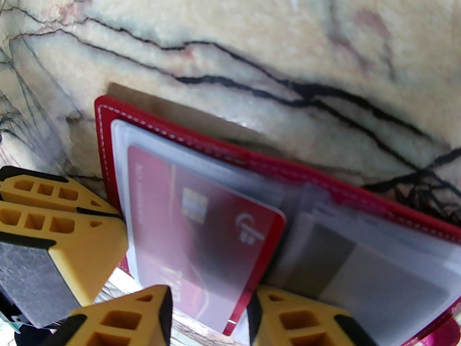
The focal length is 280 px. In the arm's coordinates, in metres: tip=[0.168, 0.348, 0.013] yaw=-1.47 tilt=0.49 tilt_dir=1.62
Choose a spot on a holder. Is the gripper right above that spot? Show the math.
Holder: pixel (262, 162)
Spot straight below the gripper: (218, 275)
Offset right in the image ≈ 0.009 m
Offset up in the image ≈ 0.045 m
Image right, in the arm's axes = (cos(yaw), sin(yaw)) = (cos(-1.47), sin(-1.47)) = (0.101, -0.995)
Image up, in the arm's axes = (-sin(yaw), cos(yaw)) = (0.995, 0.101)
Move = offset right × image right + offset up × image up = 0.009 × (0.101, -0.995) + 0.045 × (0.995, 0.101) = (0.046, -0.004) m
Goal = tip + move = (0.168, 0.348) + (0.046, -0.004) = (0.214, 0.344) m
Distance to move = √(0.046² + (-0.004)²) = 0.046 m
Lined up (within 0.02 m)? 0.046 ≥ 0.02, so no
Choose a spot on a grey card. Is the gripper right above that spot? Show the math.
Grey card: pixel (346, 267)
Spot straight below the gripper: (218, 275)
Offset right in the image ≈ 0.039 m
Offset up in the image ≈ 0.021 m
Image right, in the arm's axes = (cos(yaw), sin(yaw)) = (cos(-1.47), sin(-1.47)) = (0.101, -0.995)
Image up, in the arm's axes = (-sin(yaw), cos(yaw)) = (0.995, 0.101)
Move = offset right × image right + offset up × image up = 0.039 × (0.101, -0.995) + 0.021 × (0.995, 0.101) = (0.025, -0.037) m
Goal = tip + move = (0.168, 0.348) + (0.025, -0.037) = (0.193, 0.311) m
Distance to move = √(0.025² + (-0.037)²) = 0.045 m
Lined up (within 0.02 m)? 0.045 ≥ 0.02, so no
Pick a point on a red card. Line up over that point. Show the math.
Red card: pixel (188, 221)
Spot straight below the gripper: (218, 275)
Offset right in the image ≈ -0.012 m
Offset up in the image ≈ 0.020 m
Image right, in the arm's axes = (cos(yaw), sin(yaw)) = (cos(-1.47), sin(-1.47)) = (0.101, -0.995)
Image up, in the arm's axes = (-sin(yaw), cos(yaw)) = (0.995, 0.101)
Move = offset right × image right + offset up × image up = -0.012 × (0.101, -0.995) + 0.020 × (0.995, 0.101) = (0.019, 0.014) m
Goal = tip + move = (0.168, 0.348) + (0.019, 0.014) = (0.187, 0.362) m
Distance to move = √(0.019² + 0.014²) = 0.024 m
Lined up to begin with (within 0.02 m)? 0.024 ≥ 0.02, so no
